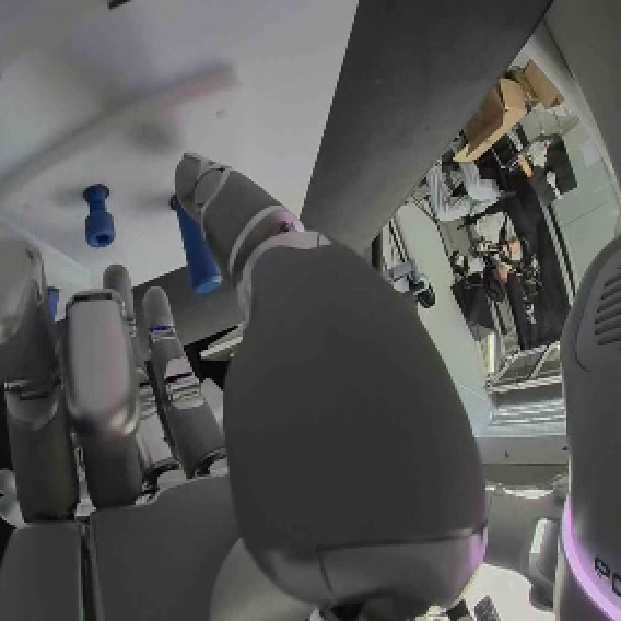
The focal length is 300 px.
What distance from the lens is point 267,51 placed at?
0.095 meters

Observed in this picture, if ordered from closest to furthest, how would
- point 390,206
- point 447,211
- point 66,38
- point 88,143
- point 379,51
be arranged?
1. point 66,38
2. point 88,143
3. point 379,51
4. point 390,206
5. point 447,211

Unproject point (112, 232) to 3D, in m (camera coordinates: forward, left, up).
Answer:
(0.102, 0.081, 0.026)

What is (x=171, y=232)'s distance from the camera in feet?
0.553

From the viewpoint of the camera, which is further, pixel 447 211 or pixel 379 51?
pixel 447 211

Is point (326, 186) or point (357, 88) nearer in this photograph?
point (357, 88)

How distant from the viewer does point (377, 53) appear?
12.5cm

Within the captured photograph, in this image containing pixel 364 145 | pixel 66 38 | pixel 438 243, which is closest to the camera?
pixel 66 38

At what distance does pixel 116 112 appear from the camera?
0.080 m

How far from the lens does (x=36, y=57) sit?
0.046 meters

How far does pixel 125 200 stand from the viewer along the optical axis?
11.7 centimetres

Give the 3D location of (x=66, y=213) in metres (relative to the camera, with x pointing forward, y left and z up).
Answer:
(0.101, 0.111, 0.037)

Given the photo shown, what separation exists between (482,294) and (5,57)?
3.432m

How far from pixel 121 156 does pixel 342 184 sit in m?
0.185

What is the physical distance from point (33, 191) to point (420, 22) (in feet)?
0.613

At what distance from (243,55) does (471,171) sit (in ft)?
8.222

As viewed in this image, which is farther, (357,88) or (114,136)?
(357,88)

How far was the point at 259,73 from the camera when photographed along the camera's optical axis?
0.335 feet

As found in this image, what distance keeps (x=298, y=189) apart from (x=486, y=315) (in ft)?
10.853

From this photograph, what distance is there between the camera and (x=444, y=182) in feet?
7.655

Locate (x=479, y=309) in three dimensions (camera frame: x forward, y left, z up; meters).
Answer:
(2.928, -1.807, 0.001)

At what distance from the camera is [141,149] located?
0.097 m

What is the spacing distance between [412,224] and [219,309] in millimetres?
2732
